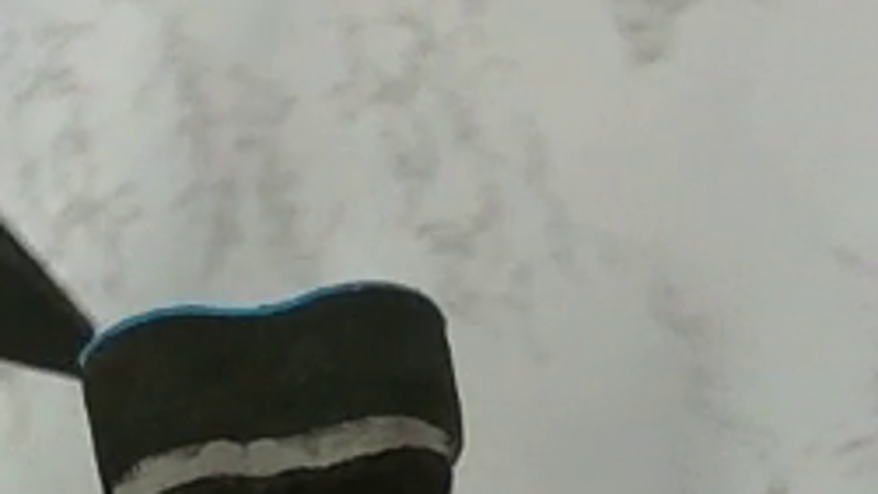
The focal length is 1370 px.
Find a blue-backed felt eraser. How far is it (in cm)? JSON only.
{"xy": [267, 390], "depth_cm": 13.4}
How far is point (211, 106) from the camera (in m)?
0.55
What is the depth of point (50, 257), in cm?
53.6
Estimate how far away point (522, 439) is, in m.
0.45
